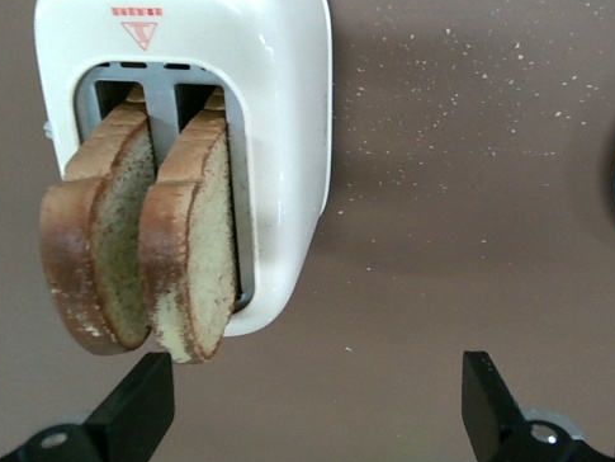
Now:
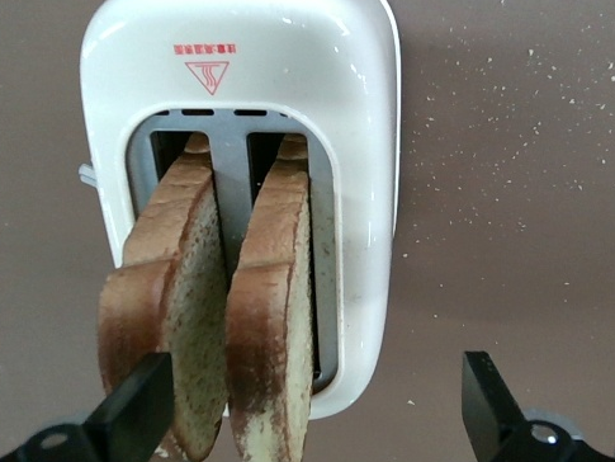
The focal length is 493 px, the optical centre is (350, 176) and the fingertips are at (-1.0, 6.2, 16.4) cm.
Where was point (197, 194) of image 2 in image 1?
[130, 132]
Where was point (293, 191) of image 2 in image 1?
[210, 131]
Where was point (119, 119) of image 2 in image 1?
[67, 69]
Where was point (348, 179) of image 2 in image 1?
[257, 124]
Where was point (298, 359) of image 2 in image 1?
[212, 269]
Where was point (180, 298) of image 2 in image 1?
[111, 211]
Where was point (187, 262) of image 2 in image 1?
[118, 183]
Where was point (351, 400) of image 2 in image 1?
[269, 319]
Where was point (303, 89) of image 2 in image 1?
[218, 48]
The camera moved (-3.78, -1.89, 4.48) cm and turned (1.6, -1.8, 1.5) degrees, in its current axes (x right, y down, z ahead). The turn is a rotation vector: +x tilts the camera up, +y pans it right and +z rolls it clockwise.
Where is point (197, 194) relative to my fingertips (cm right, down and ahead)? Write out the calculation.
In image 1: (130, 132)
Lens distortion: small
With the camera's turn undone = (130, 132) rotated by (-1.6, 1.8, -1.5) degrees = (148, 152)
Parallax in x = 148 − 197 = -49 px
Pixels from centre = 148 − 350 = -202 px
Depth = (focal length × move right − pixels from centre × move ahead) / parallax = (493 × (-3.78) − (-202) × 4.48) / (-49) = (-1863.54 − (-904.96)) / (-49) = -958.58 / (-49) = 19.6 cm
Right of the camera = (x − centre x) × depth / focal length = (197 − 350) × 19.6 / 493 = -6.1 cm
Down from the camera = (y − centre y) × depth / focal length = (194 − 176) × 19.6 / 493 = 0.7 cm
From the fingertips = (right, down, depth) − fingertips = (-6.1, 0.7, 19.6) − (-1.0, 6.2, 16.4) = (-5.1, -5.5, 3.2) cm
If I closed now, would that point be between the fingertips? no
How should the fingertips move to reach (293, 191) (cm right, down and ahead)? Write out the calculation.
In image 1: (210, 131)
Lens distortion: small
With the camera's turn undone = (210, 131) rotated by (-1.6, 1.8, -1.5) degrees = (226, 149)
Parallax in x = 226 − 293 = -67 px
Pixels from centre = 226 − 350 = -124 px
Depth = (focal length × move right − pixels from centre × move ahead) / parallax = (493 × (-3.78) − (-124) × 4.48) / (-67) = (-1863.54 − (-555.52)) / (-67) = -1308.02 / (-67) = 19.5 cm
Right of the camera = (x − centre x) × depth / focal length = (293 − 350) × 19.5 / 493 = -2.3 cm
Down from the camera = (y − centre y) × depth / focal length = (191 − 176) × 19.5 / 493 = 0.6 cm
From the fingertips = (right, down, depth) − fingertips = (-2.3, 0.6, 19.5) − (-1.0, 6.2, 16.4) = (-1.3, -5.6, 3.1) cm
If I closed now, would that point be between the fingertips? no
